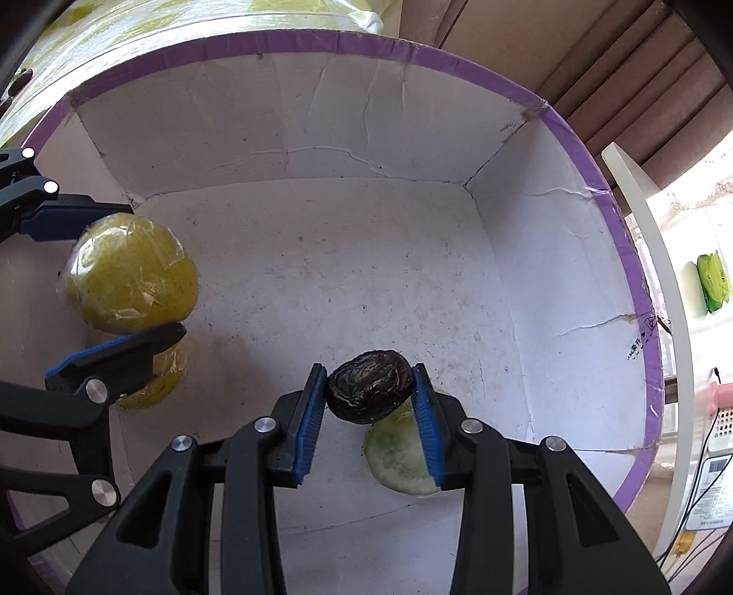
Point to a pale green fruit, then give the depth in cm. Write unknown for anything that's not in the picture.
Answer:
<398, 457>, 12.6 centimetres
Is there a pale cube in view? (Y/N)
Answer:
N
